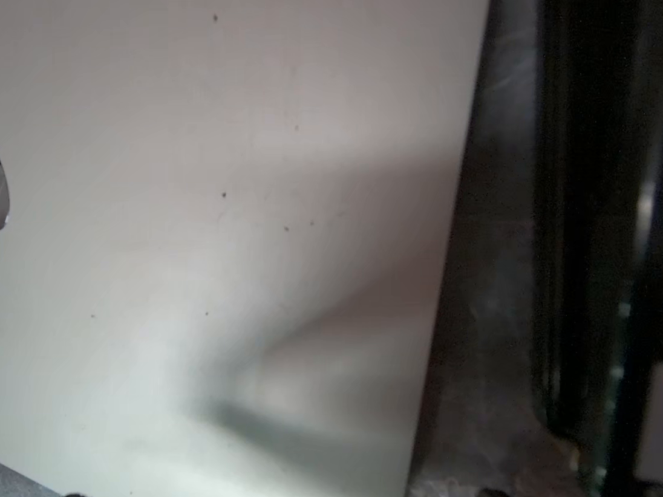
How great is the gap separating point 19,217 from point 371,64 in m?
0.121

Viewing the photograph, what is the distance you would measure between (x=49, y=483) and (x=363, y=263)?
0.150 metres

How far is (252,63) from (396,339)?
72 mm

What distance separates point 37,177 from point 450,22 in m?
0.125

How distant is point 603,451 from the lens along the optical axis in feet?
0.228

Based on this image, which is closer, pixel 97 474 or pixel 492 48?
pixel 492 48

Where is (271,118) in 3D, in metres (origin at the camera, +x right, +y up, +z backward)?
(-0.015, 0.029, -0.102)

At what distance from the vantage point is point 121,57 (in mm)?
110

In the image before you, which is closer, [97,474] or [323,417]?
[323,417]

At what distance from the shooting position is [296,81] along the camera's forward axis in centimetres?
9.9

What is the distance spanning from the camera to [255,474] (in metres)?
0.113

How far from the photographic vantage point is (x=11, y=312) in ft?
0.437

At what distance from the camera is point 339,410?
0.105 m

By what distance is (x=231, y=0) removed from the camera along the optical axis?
0.332ft

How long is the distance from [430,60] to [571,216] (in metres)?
0.042

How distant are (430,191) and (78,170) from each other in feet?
0.335

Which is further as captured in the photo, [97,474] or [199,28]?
[97,474]

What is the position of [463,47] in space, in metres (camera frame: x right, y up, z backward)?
(0.026, 0.038, -0.091)

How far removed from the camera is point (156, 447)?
4.80 inches

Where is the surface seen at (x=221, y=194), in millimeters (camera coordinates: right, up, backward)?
(-30, 13, -107)

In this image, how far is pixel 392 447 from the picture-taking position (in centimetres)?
10.2
